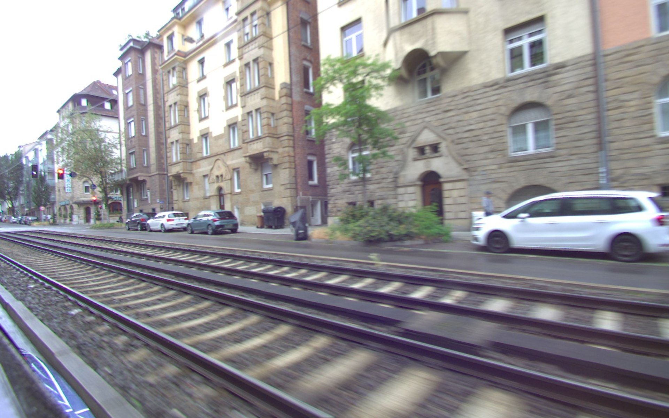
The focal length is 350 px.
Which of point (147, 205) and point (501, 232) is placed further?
point (147, 205)

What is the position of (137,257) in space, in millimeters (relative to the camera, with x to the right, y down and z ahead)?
(-6424, 1630, 11632)

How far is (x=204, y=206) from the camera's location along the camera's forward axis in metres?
29.8

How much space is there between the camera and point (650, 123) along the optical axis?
11.3 m

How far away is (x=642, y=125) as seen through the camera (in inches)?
451

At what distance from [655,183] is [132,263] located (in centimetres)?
1638

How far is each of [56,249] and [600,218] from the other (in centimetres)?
2033

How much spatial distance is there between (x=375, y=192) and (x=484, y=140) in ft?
19.1

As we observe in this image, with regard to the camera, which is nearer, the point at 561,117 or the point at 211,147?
the point at 561,117

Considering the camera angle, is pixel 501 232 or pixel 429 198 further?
pixel 429 198

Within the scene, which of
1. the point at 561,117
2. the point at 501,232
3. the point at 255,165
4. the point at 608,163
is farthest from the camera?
the point at 255,165

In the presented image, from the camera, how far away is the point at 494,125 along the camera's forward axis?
14.5m

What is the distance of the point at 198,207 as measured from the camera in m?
30.6

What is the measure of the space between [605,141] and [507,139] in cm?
317

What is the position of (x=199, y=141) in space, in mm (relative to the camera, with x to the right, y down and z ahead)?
(-11205, -5607, 30109)

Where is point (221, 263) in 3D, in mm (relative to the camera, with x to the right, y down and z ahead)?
(-3173, 1609, 10261)

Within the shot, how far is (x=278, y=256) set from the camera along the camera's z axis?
33.9 ft

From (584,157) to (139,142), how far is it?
125 feet

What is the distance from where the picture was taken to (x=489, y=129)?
47.6 feet

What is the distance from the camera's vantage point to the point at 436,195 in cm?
1867

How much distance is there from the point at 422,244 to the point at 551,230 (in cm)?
426

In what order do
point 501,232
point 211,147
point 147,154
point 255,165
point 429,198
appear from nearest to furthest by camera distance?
point 501,232, point 429,198, point 255,165, point 211,147, point 147,154

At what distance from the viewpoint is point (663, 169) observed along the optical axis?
11180 millimetres
